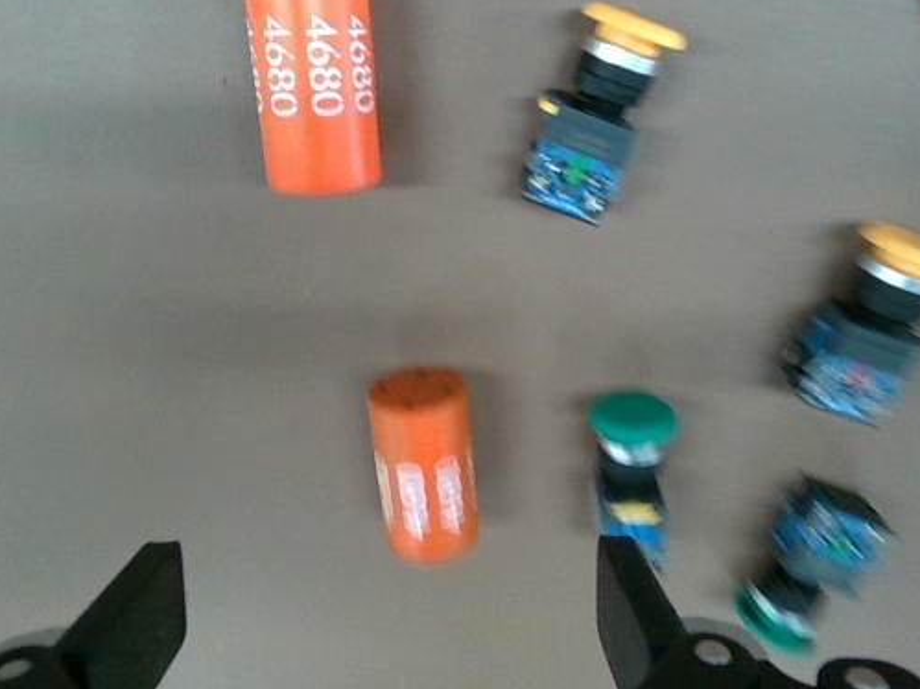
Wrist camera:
Suppose the photo fades out column by column, beginning on the left. Is the orange cylinder seen at (308, 19) gone before the middle of the picture?
yes
Would the horizontal pixel coordinate of the centre be smaller than that of the yellow-capped button seen at (627, 30)?
yes
If the gripper and the yellow-capped button seen at (627, 30) were listed in the camera's left-to-right order, would the yellow-capped button seen at (627, 30) come last?
yes
